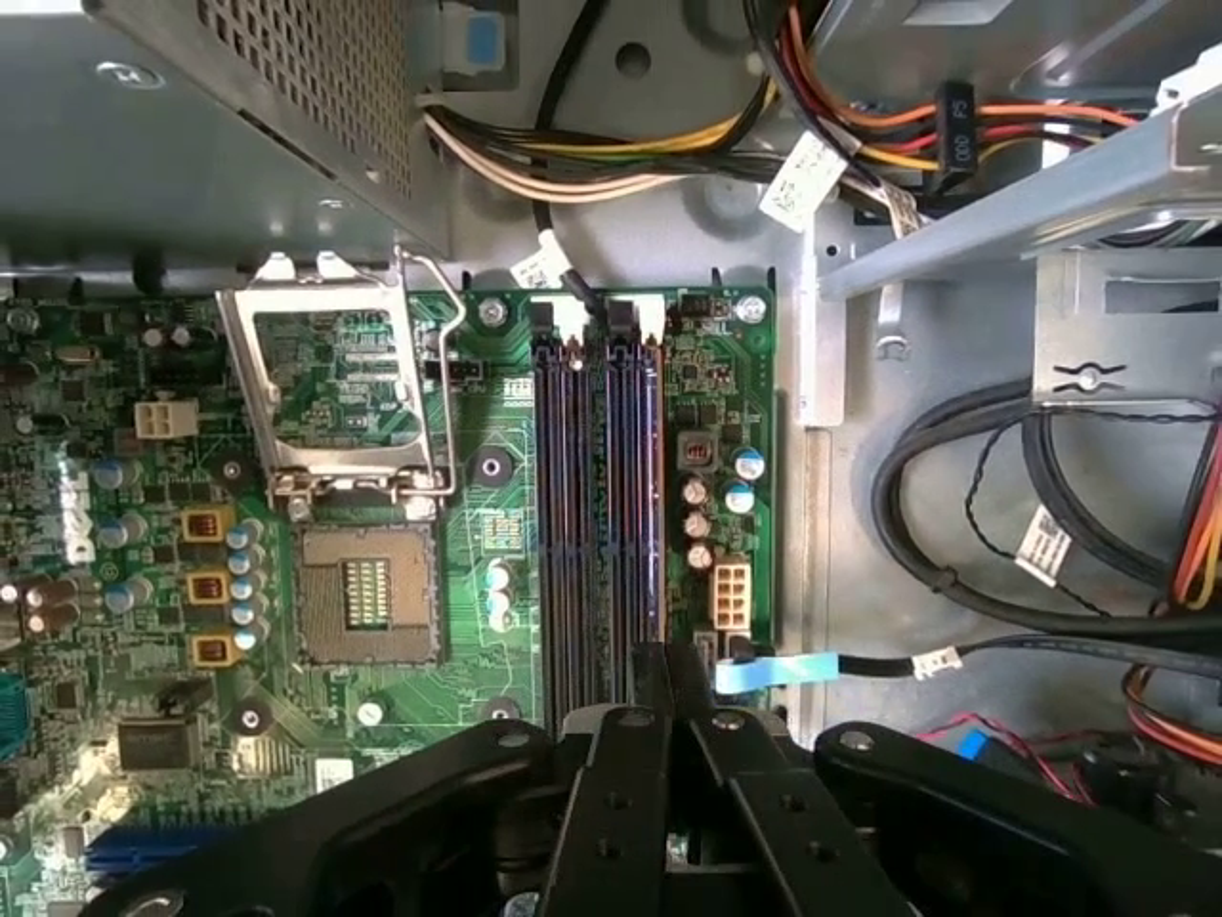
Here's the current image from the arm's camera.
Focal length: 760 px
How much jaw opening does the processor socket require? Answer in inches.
Around 1.6 in.

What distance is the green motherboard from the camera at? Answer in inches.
Around 8.6 in.

